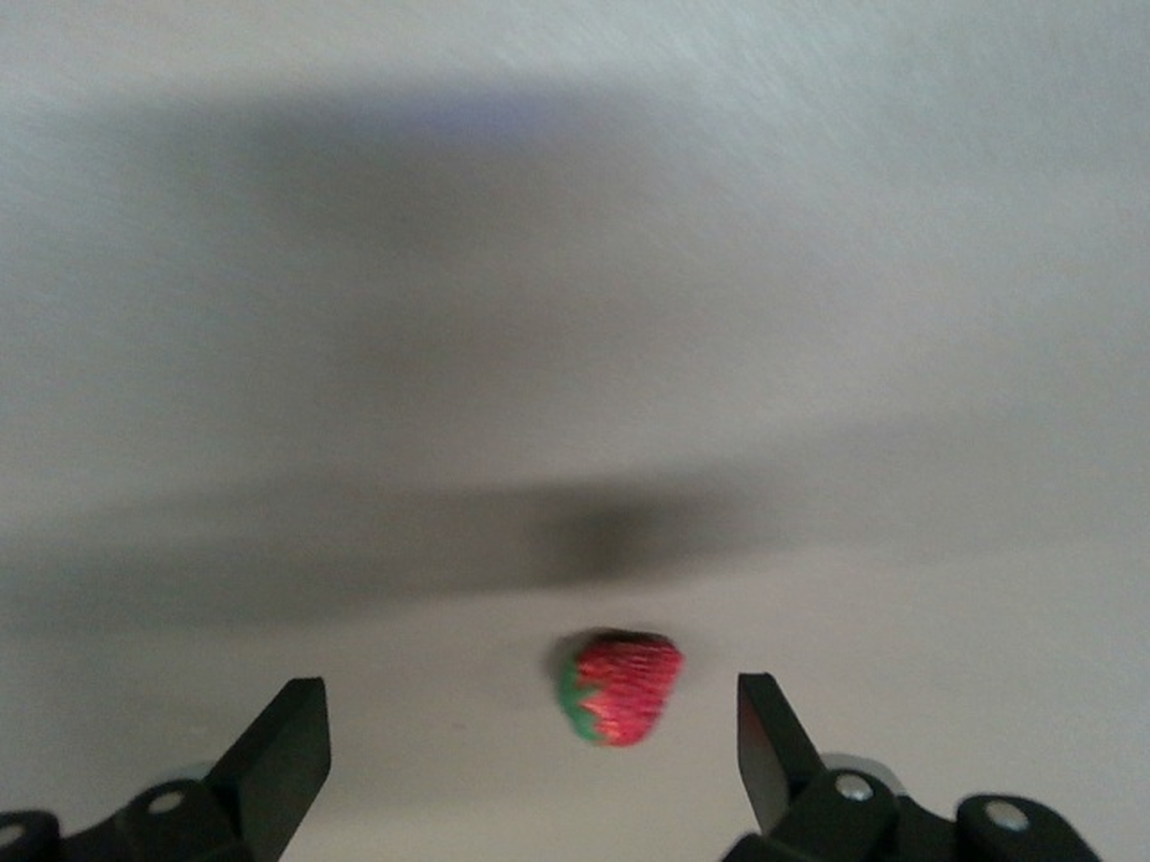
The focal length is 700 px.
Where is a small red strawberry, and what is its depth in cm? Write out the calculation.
Pixel: (617, 683)
Edge pixels: (591, 741), (636, 633)
Size in the image = sqrt((636 - 591)^2 + (741 - 633)^2) = 117 px
True size ≈ 3.5 cm
Depth = focal length * true size / size in the image = 700 * 3.5 / 117 = 20.9 cm
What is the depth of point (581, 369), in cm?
18.2
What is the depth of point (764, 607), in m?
0.218
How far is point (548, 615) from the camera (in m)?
0.216
